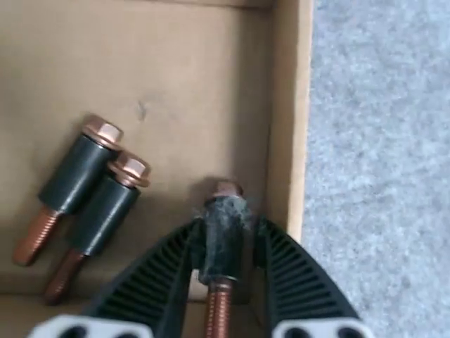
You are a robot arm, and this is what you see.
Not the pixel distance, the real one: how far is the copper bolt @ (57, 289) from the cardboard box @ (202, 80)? around 0.117 metres
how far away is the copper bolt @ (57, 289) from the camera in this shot around 0.140 metres
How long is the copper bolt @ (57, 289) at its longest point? around 0.027 metres
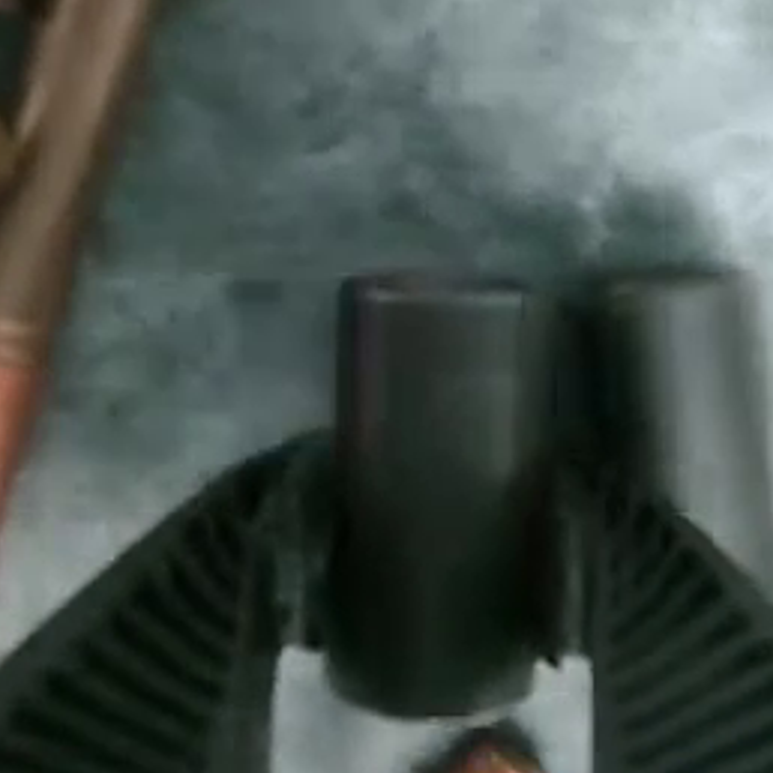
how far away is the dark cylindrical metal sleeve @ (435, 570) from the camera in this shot around 0.108 metres
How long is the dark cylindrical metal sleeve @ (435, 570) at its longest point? around 0.035 metres
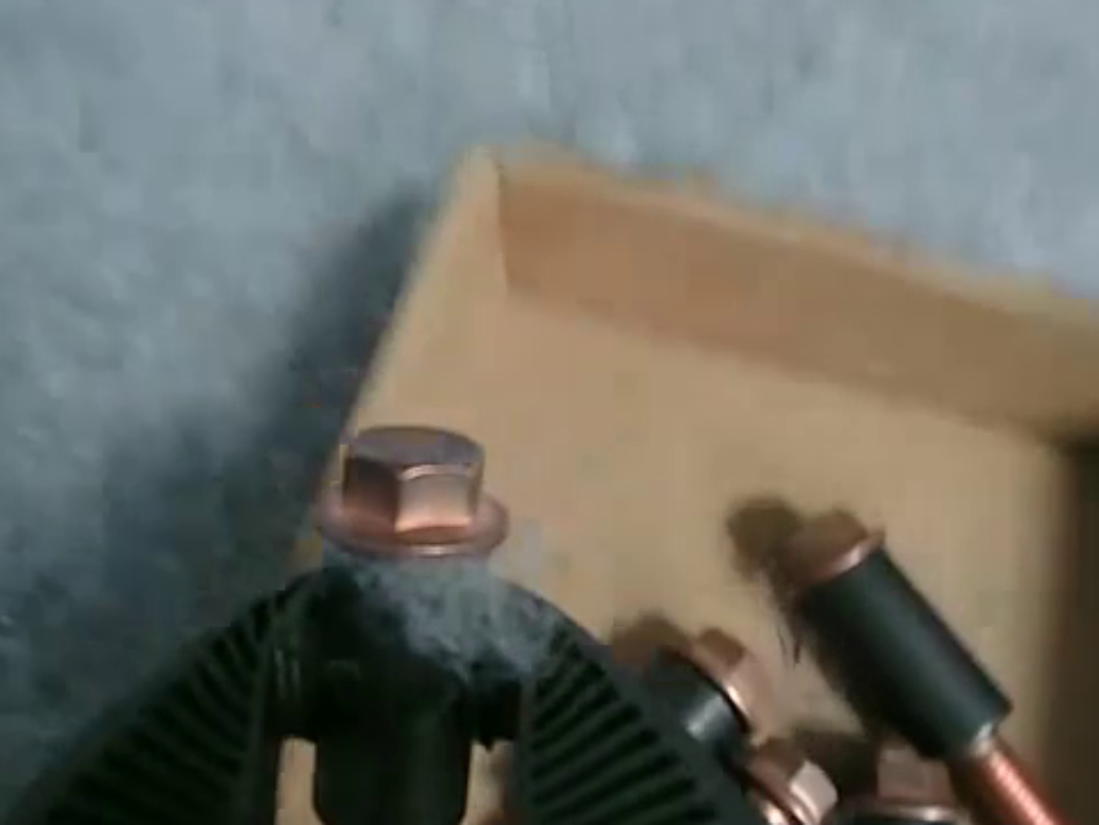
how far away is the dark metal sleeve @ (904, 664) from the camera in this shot around 0.178 metres
